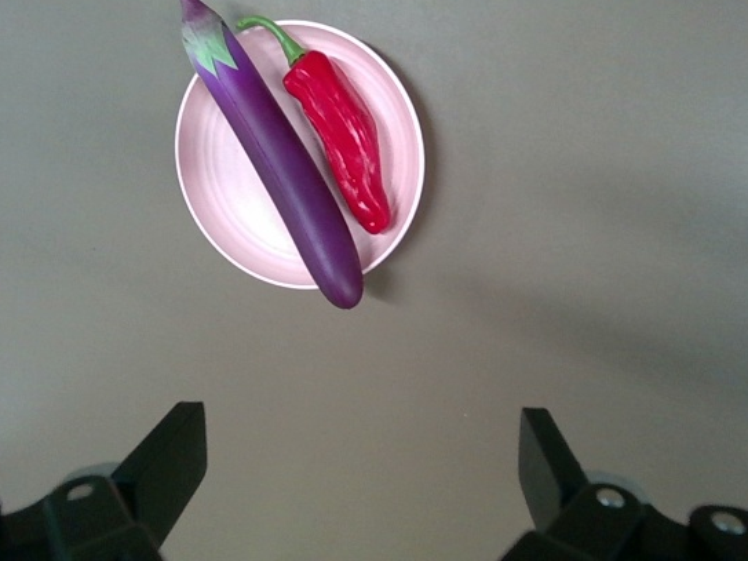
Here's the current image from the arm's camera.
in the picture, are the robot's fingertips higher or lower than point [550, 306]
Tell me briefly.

In the picture, the robot's fingertips appear lower than point [550, 306].

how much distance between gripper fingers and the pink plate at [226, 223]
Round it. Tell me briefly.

The pink plate at [226, 223] sits 12 inches from the gripper's fingertips.

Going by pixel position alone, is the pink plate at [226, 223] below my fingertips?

No.

